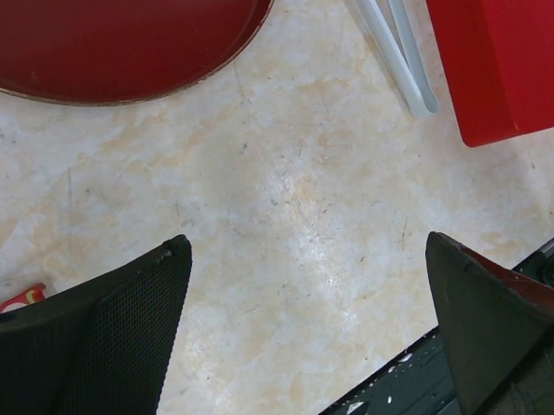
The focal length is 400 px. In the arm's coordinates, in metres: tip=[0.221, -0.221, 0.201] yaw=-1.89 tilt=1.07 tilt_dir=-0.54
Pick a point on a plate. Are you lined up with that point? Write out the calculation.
Plate: pixel (84, 33)
Where the gripper would land if lowered straight down: (221, 248)
Error right in the image ≈ -0.111 m
Error up in the image ≈ 0.156 m
Image right, in the arm's axes = (cos(yaw), sin(yaw)) = (cos(-1.89), sin(-1.89)) = (-0.314, -0.949)
Image up, in the arm's axes = (-sin(yaw), cos(yaw)) = (0.949, -0.314)
Move = error right × image right + error up × image up = -0.111 × (-0.314, -0.949) + 0.156 × (0.949, -0.314) = (0.183, 0.056) m
Target = tip + move = (0.221, -0.221) + (0.183, 0.056) = (0.404, -0.165) m
Length of the move = √(0.183² + 0.056²) = 0.191 m
Lined up (within 0.02 m)? 0.191 ≥ 0.02, so no
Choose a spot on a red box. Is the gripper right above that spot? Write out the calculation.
Red box: pixel (531, 42)
Where the gripper would land if lowered straight down: (221, 248)
Error right in the image ≈ 0.269 m
Error up in the image ≈ 0.195 m
Image right, in the arm's axes = (cos(yaw), sin(yaw)) = (cos(-1.89), sin(-1.89)) = (-0.314, -0.949)
Image up, in the arm's axes = (-sin(yaw), cos(yaw)) = (0.949, -0.314)
Move = error right × image right + error up × image up = 0.269 × (-0.314, -0.949) + 0.195 × (0.949, -0.314) = (0.101, -0.317) m
Target = tip + move = (0.221, -0.221) + (0.101, -0.317) = (0.322, -0.538) m
Length of the move = √(0.101² + (-0.317)²) = 0.333 m
Lined up (within 0.02 m)? 0.333 ≥ 0.02, so no
